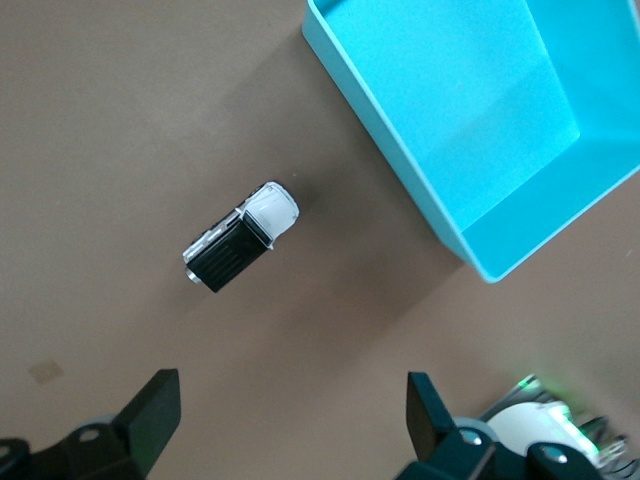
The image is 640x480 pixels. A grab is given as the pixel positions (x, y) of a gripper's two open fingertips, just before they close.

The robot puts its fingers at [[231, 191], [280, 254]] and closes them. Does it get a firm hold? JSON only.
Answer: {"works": true}

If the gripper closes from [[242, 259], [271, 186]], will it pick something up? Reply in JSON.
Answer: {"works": false, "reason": "too_narrow"}

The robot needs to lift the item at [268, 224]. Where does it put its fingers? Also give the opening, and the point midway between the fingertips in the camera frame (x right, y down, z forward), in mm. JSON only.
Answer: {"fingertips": [[221, 209], [264, 255]], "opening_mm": 67, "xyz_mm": [-83, -9, 407]}

